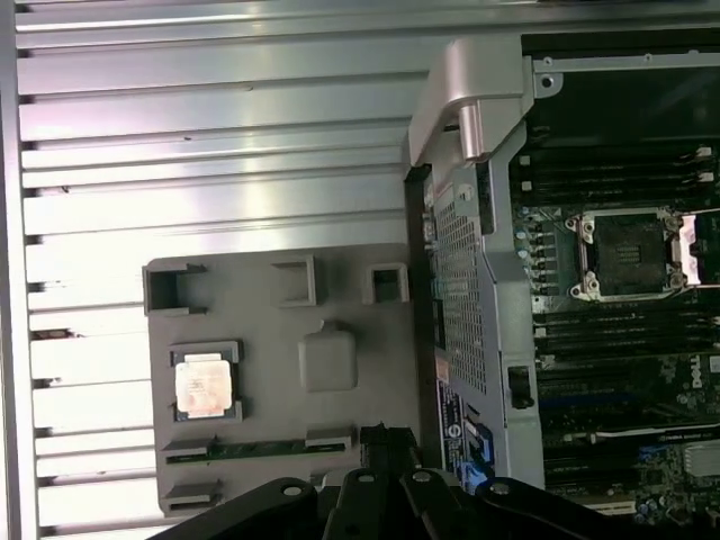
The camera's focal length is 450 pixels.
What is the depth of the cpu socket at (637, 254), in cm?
37.2
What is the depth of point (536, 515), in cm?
9.8
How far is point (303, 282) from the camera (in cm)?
36.7
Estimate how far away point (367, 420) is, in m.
0.365
